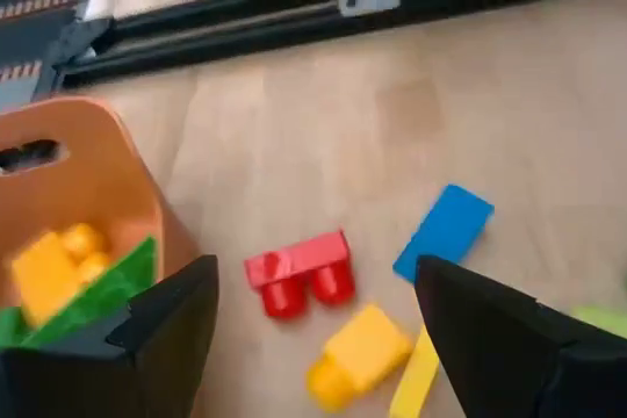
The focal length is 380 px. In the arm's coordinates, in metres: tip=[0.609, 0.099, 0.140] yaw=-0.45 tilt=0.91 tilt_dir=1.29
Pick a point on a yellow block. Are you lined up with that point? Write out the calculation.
Yellow block: pixel (360, 350)
Going straight down, the gripper lands at: (346, 347)
Offset right in the picture ≈ 0.007 m
Offset up in the picture ≈ -0.001 m
Picture right, in the arm's axes = (cos(yaw), sin(yaw)) = (cos(-0.45), sin(-0.45)) = (0.900, -0.435)
Picture up, in the arm's axes = (-sin(yaw), cos(yaw)) = (0.435, 0.900)
Move = offset right × picture right + offset up × picture up = 0.007 × (0.900, -0.435) + (-0.001) × (0.435, 0.900) = (0.006, -0.004) m
New position = tip + move = (0.609, 0.099) + (0.006, -0.004) = (0.615, 0.095) m
Length of the move = √(0.006² + (-0.004)²) = 0.007 m
Lined up (within 0.02 m)? 0.007 < 0.02, so yes
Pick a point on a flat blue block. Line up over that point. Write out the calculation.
Flat blue block: pixel (444, 230)
Going straight down, the gripper lands at: (346, 347)
Offset right in the picture ≈ 0.062 m
Offset up in the picture ≈ 0.064 m
Picture right, in the arm's axes = (cos(yaw), sin(yaw)) = (cos(-0.45), sin(-0.45)) = (0.900, -0.435)
Picture up, in the arm's axes = (-sin(yaw), cos(yaw)) = (0.435, 0.900)
Move = offset right × picture right + offset up × picture up = 0.062 × (0.900, -0.435) + 0.064 × (0.435, 0.900) = (0.084, 0.031) m
New position = tip + move = (0.609, 0.099) + (0.084, 0.031) = (0.693, 0.130) m
Length of the move = √(0.084² + 0.031²) = 0.090 m
Lined up to begin with (within 0.02 m)? 0.090 ≥ 0.02, so no
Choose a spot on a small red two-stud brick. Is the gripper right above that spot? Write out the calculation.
Small red two-stud brick: pixel (301, 269)
Going straight down, the gripper lands at: (346, 347)
Offset right in the picture ≈ -0.023 m
Offset up in the picture ≈ 0.045 m
Picture right, in the arm's axes = (cos(yaw), sin(yaw)) = (cos(-0.45), sin(-0.45)) = (0.900, -0.435)
Picture up, in the arm's axes = (-sin(yaw), cos(yaw)) = (0.435, 0.900)
Move = offset right × picture right + offset up × picture up = -0.023 × (0.900, -0.435) + 0.045 × (0.435, 0.900) = (-0.001, 0.051) m
New position = tip + move = (0.609, 0.099) + (-0.001, 0.051) = (0.608, 0.150) m
Length of the move = √((-0.001)² + 0.051²) = 0.051 m
Lined up (within 0.02 m)? 0.051 ≥ 0.02, so no
